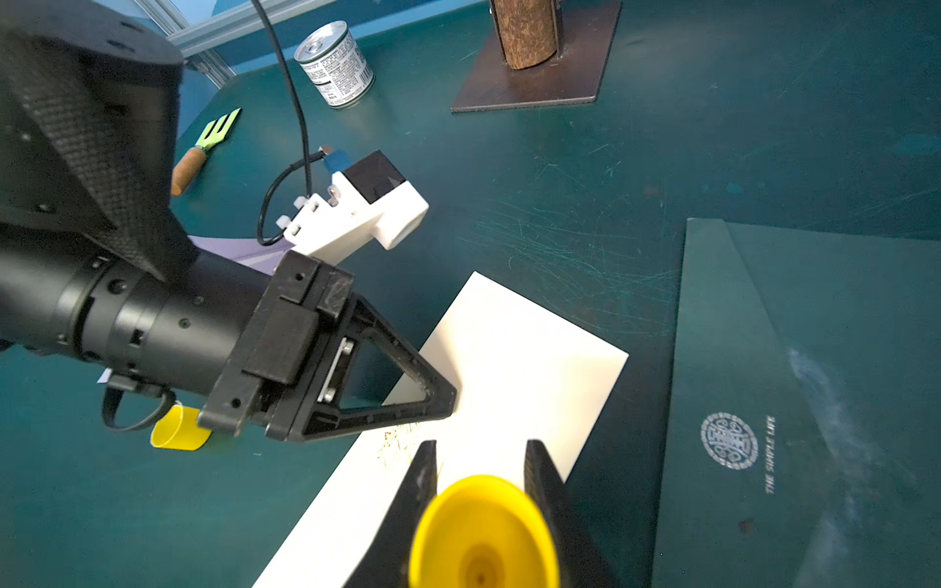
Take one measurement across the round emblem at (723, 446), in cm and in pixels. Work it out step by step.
Real size ≈ 2.1 cm
Edge pixels: (712, 458), (746, 424)
Size in the image = √((746 - 712)² + (458 - 424)²) = 48 px
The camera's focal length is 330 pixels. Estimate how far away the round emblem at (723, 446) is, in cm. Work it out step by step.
Depth = focal length × real size / size in the image = 330 × 2.1 / 48 = 14.4 cm
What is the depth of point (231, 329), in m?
0.135
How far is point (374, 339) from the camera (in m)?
0.174
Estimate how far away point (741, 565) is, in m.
0.130
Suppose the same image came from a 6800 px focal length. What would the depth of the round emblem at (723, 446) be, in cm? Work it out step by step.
Depth = focal length × real size / size in the image = 6800 × 2.1 / 48 = 297.5 cm
